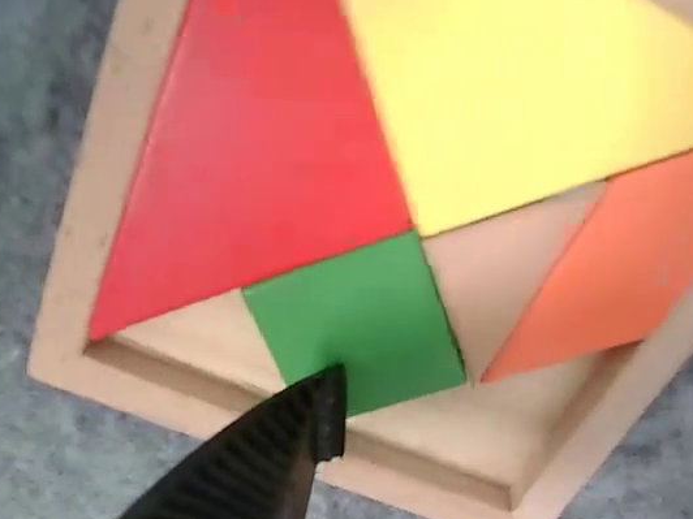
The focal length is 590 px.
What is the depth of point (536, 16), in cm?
10.0
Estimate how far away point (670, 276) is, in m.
0.12
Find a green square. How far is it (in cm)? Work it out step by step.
Location: (357, 318)
Opposite edges: (275, 362), (443, 305)
Size in pixels = sqrt((443 - 275)^2 + (362 - 305)^2) = 177 px
True size ≈ 3.7 cm
Depth = focal length * true size / size in pixels = 590 * 3.7 / 177 = 12.3 cm
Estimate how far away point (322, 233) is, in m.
0.11
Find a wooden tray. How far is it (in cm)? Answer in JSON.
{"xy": [78, 351], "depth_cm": 12.3}
